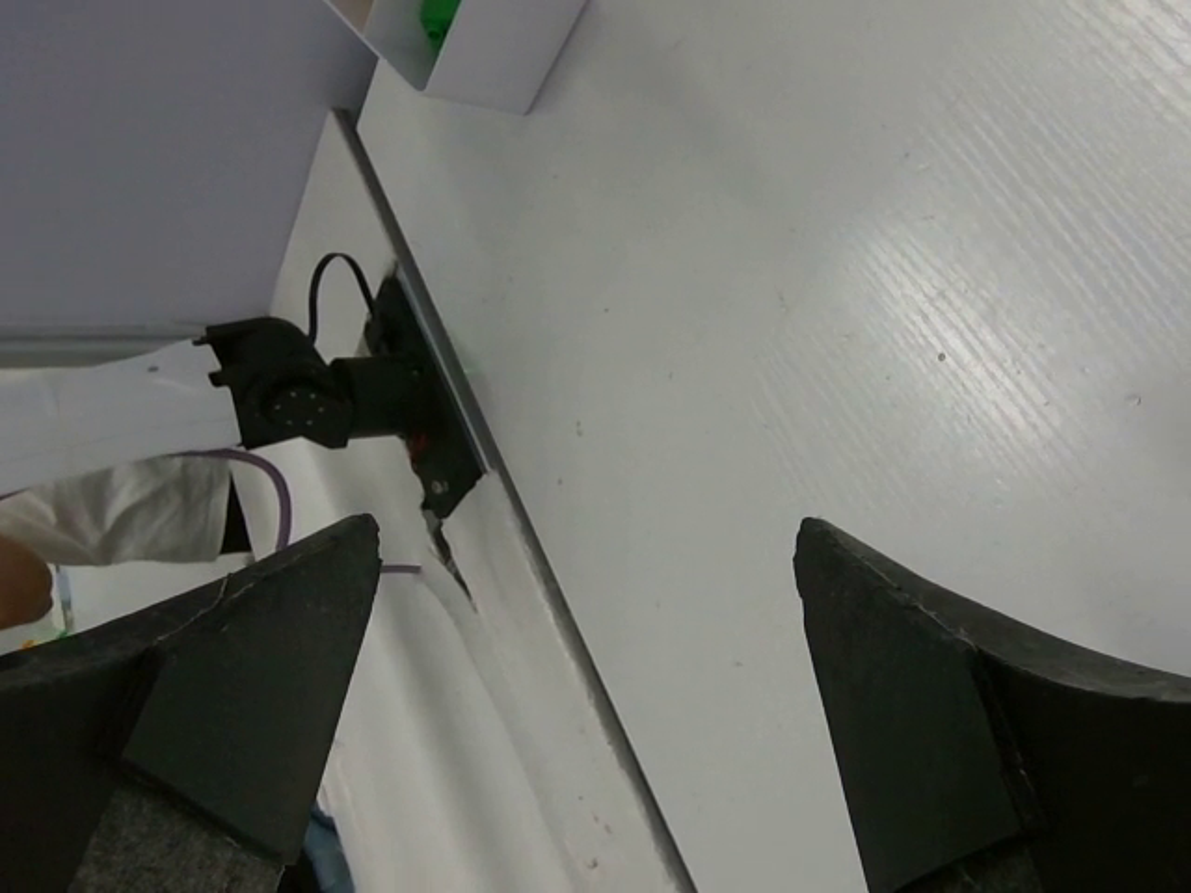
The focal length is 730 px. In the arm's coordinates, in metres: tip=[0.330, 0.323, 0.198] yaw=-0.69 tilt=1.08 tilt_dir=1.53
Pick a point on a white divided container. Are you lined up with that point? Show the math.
White divided container: at (503, 45)
Spot straight below the gripper: (974, 461)
Gap right in the picture ≈ -0.246 m
Gap up in the picture ≈ 0.215 m
Picture right, in the arm's axes = (cos(yaw), sin(yaw)) = (cos(-0.69), sin(-0.69)) = (0.771, -0.637)
Picture up, in the arm's axes = (-sin(yaw), cos(yaw)) = (0.637, 0.771)
Move = gap right * picture right + gap up * picture up = -0.246 * (0.771, -0.637) + 0.215 * (0.637, 0.771) = (-0.053, 0.322) m
Goal = tip + move = (0.330, 0.323) + (-0.053, 0.322) = (0.277, 0.645) m
Length of the move = sqrt((-0.053)^2 + 0.322^2) = 0.326 m
Lined up (within 0.02 m)? 0.326 >= 0.02, so no
